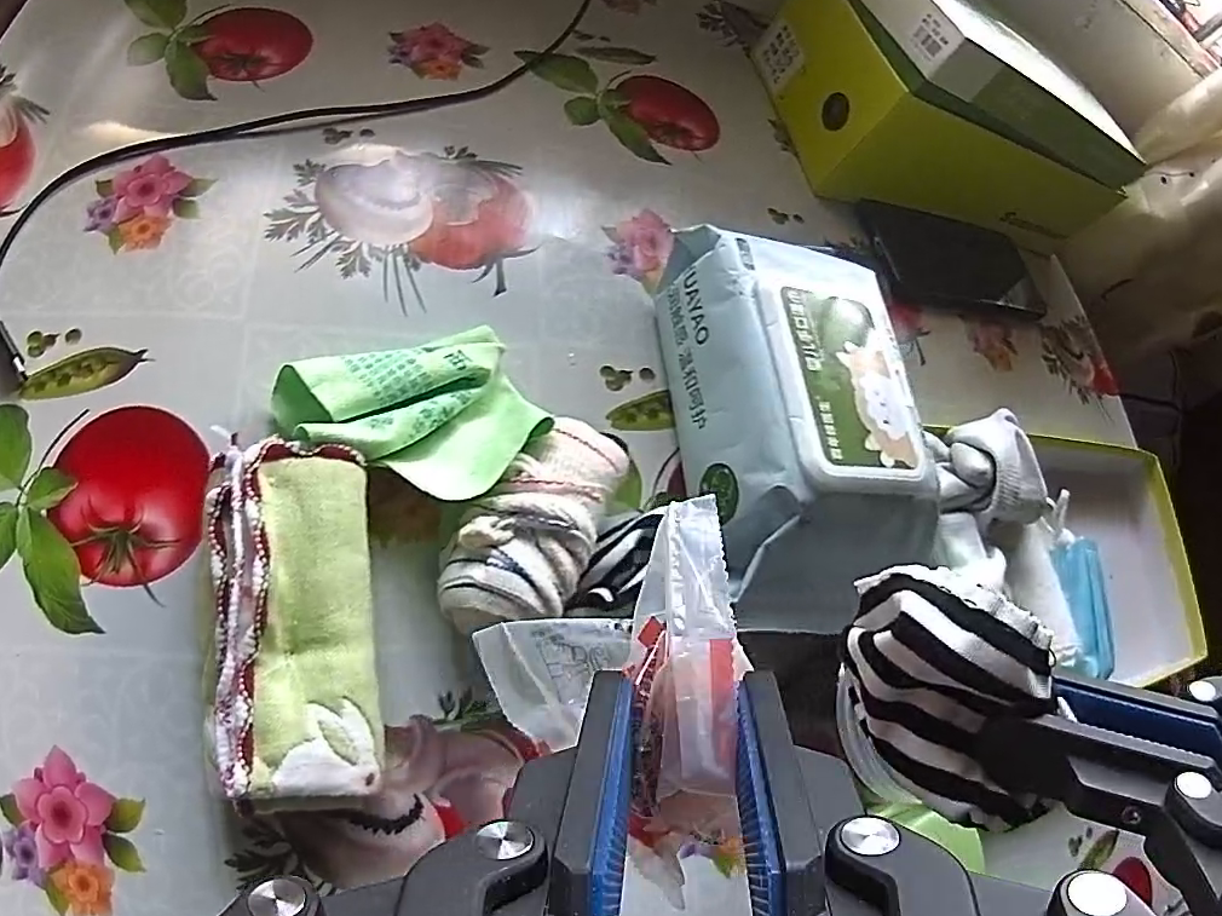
**Question:** Estimate how far the black phone at (x=952, y=264) lies from the yellow-green box at (x=864, y=133) in the physical scene.
[A] 119 millimetres
[B] 42 millimetres
[C] 71 millimetres
**Answer:** [A] 119 millimetres

**Question:** Width of the pale sock at (x=514, y=559) greater than 96 millimetres?
[A] No
[B] Yes
**Answer:** [A] No

**Question:** depth of the yellow-green box at (x=864, y=133)
[A] 264 millimetres
[B] 389 millimetres
**Answer:** [B] 389 millimetres

**Question:** How far is the pale sock at (x=514, y=559) from me, looking through this camera?
[A] 26 millimetres
[B] 111 millimetres
[C] 229 millimetres
[D] 54 millimetres
**Answer:** [C] 229 millimetres

